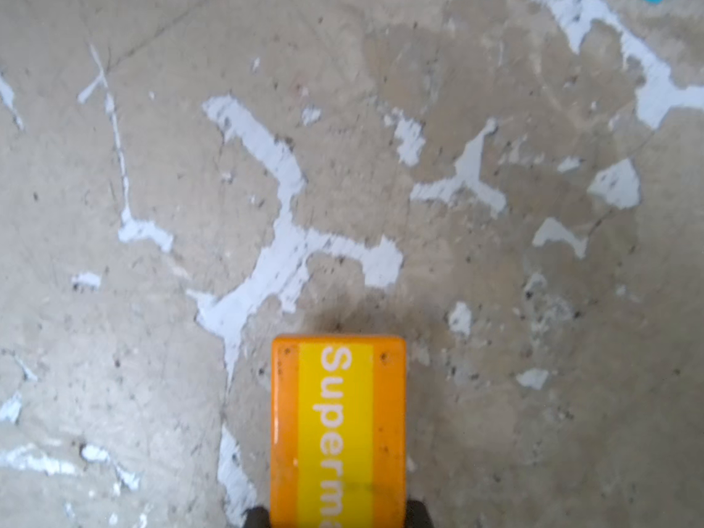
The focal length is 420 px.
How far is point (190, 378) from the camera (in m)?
0.12
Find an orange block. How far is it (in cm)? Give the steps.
Location: (339, 384)
Opposite edges: (271, 485), (404, 485)
Size in the image = 404 − 271 = 133 px
Real size ≈ 2.7 cm
Distance = focal length × real size / size in the image = 420 × 2.7 / 133 = 8.5 cm
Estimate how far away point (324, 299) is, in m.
0.12
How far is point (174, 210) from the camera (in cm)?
11.9
